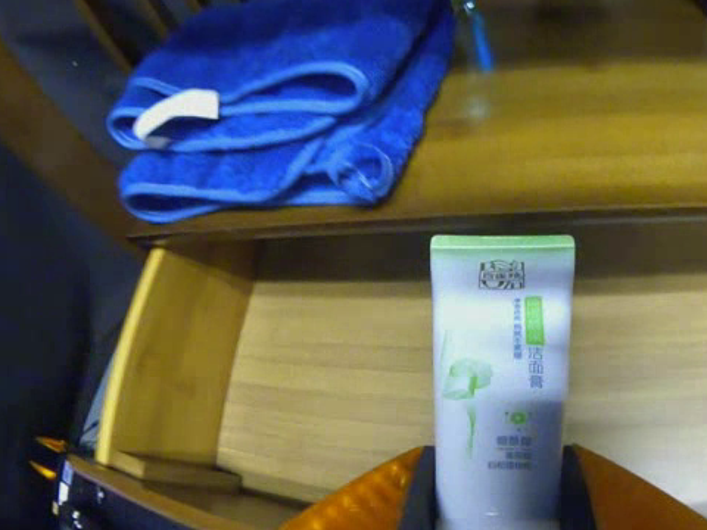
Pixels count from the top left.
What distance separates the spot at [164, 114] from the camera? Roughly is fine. 229 millimetres.
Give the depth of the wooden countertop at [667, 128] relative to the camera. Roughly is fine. 181 millimetres.
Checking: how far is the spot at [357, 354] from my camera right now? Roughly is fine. 312 millimetres.
